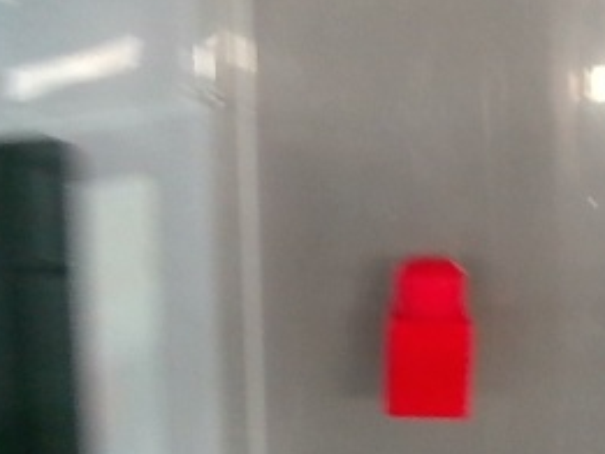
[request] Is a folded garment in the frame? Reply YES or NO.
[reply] NO.
[request] Check whether the distance from the camera to pixel (497, 325) exceeds 220 millimetres. Reply YES or NO.
[reply] YES.
[request] Point to a red block.
[reply] (427, 337)
